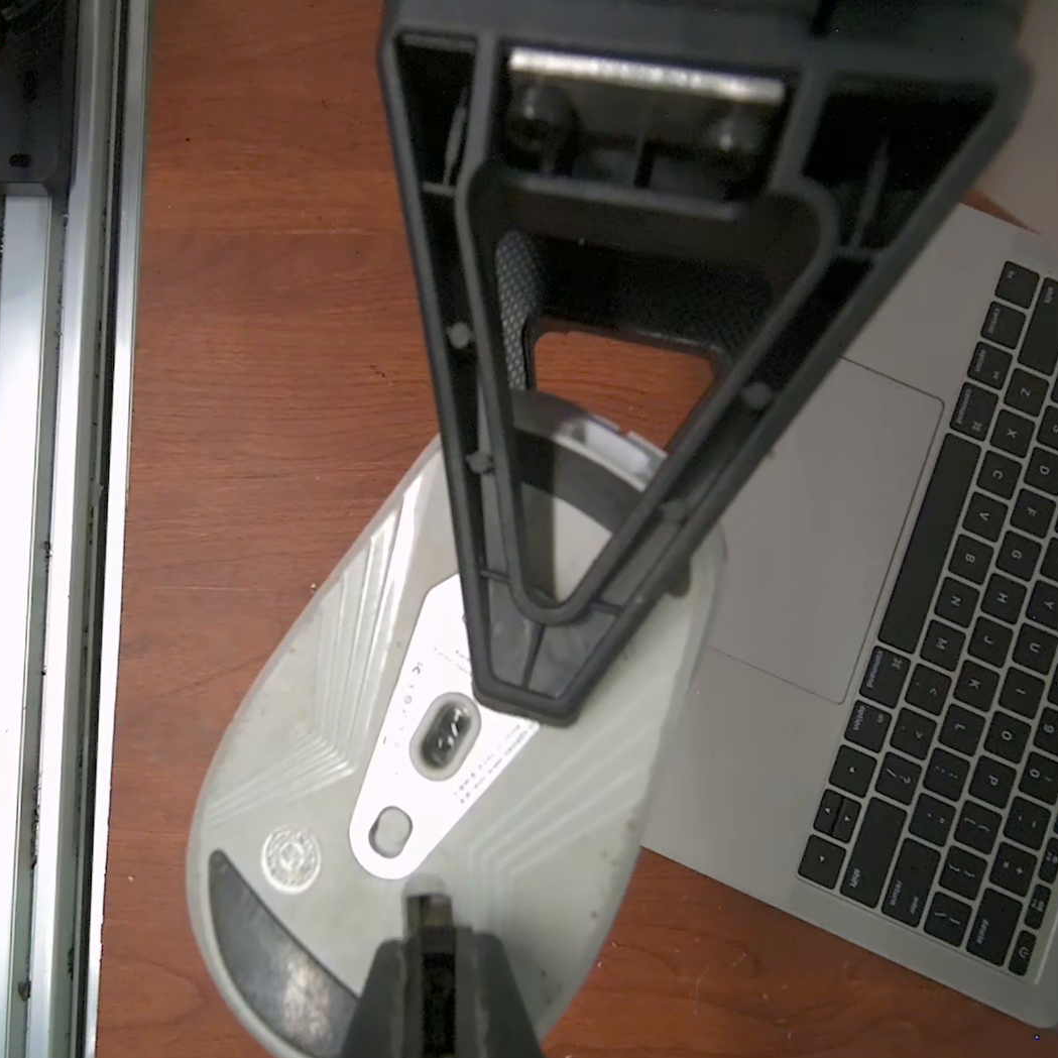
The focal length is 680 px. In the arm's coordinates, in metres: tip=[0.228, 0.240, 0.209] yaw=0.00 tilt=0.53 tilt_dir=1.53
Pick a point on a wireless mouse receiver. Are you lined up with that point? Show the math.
Wireless mouse receiver: pixel (430, 917)
Going straight down, the gripper lands at: (435, 752)
Offset right in the image ≈ -0.003 m
Offset up in the image ≈ 0.009 m (measured in the arm's xy plane; from this camera angle, the point appears below the landing spot)
Image right, in the arm's axes = (cos(yaw), sin(yaw)) = (cos(0.00), sin(0.00)) = (1.000, 0.000)
Image up, in the arm's axes = (-sin(yaw), cos(yaw)) = (0.000, 1.000)
Move = offset right × image right + offset up × image up = -0.003 × (1.000, 0.000) + 0.009 × (0.000, 1.000) = (-0.003, 0.009) m
Goal = tip + move = (0.228, 0.240) + (-0.003, 0.009) = (0.225, 0.249) m
Distance to move = √((-0.003)² + 0.009²) = 0.009 m
Lined up (within 0.02 m)? 0.009 < 0.02, so yes
